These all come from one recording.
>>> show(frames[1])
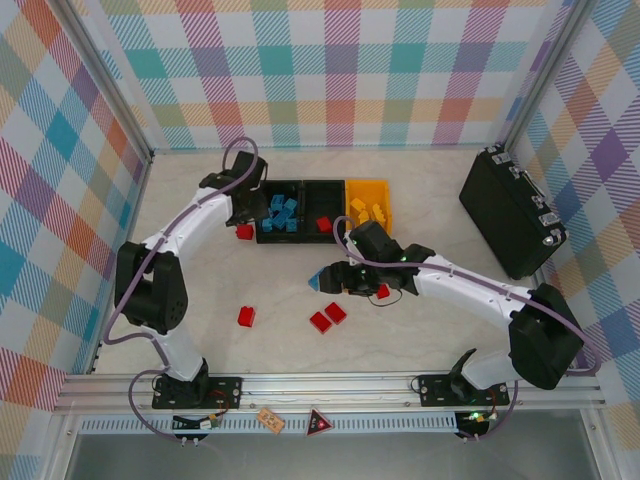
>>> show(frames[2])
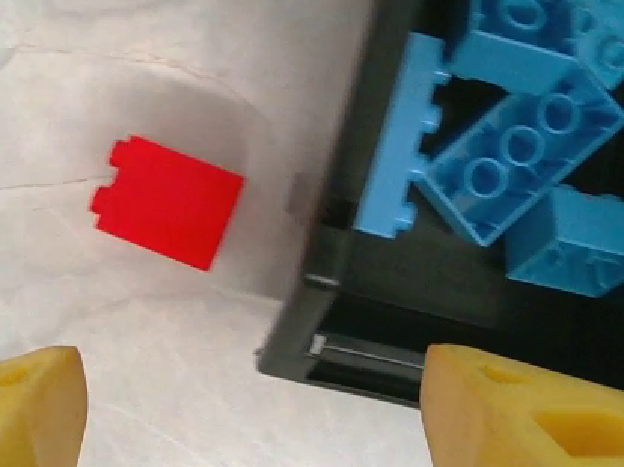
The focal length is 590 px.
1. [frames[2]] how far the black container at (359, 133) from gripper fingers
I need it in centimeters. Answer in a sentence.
The fingertips are 6 centimeters from the black container at (359, 133).
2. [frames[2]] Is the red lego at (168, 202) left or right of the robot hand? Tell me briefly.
Looks like left.
